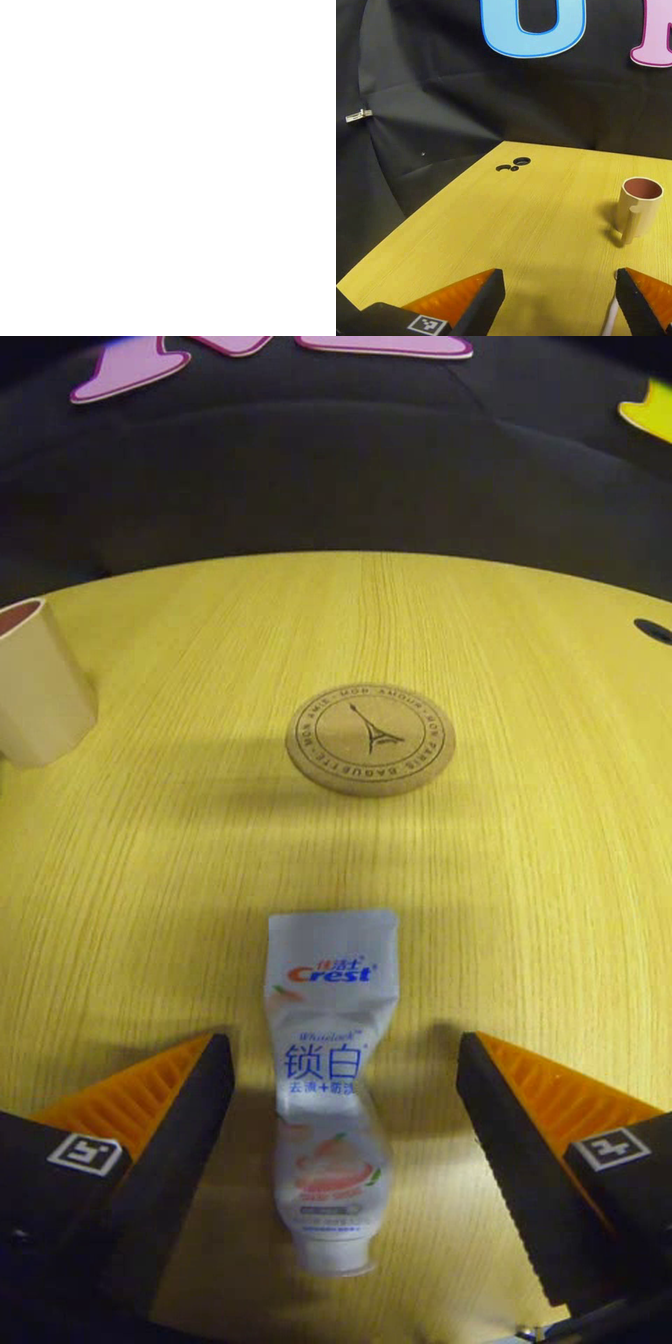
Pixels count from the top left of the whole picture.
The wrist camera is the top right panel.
Prompt: I want to know how far the spot at pixel [634, 322] is from the camera. I need it in cm. No need to be exact.
Response: 8cm

Prompt: Measure the straight-line distance from the spot at pixel [634, 322] to the yellow wood-grain desktop near [535, 223]. I need it in cm. No need to be exact.
Response: 35cm

Prompt: How much farther into the scene does the yellow wood-grain desktop near [535, 223] lie than the spot at pixel [630, 251], in cm? No need to be exact.
Response: 11cm

Prompt: Which is the far one, the spot at pixel [577, 31] or the spot at pixel [617, 252]?
Response: the spot at pixel [577, 31]

Prompt: Estimate the camera's range to the spot at pixel [453, 45]. I need it in cm. No need to be exact.
Response: 61cm

Prompt: Along the viewing direction, how far away is the spot at pixel [559, 98], in cm? No need to be exact.
Response: 60cm

